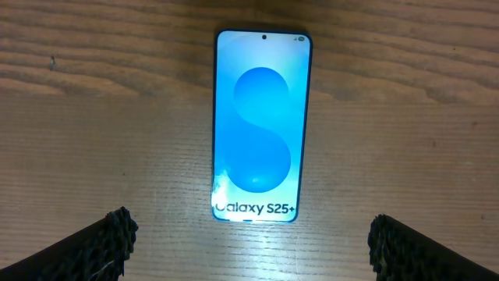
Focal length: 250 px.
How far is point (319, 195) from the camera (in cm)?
22.5
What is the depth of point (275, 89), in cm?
19.7
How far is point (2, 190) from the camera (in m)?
0.21
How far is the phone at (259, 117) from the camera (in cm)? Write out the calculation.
Actual size ~ 15.4 cm
Edges: (255, 221), (264, 30)
Apparent size = sqrt((264 - 255)**2 + (221 - 30)**2) = 191 px
Depth = focal length * actual size / apparent size = 250 * 15.4 / 191 = 20.2 cm
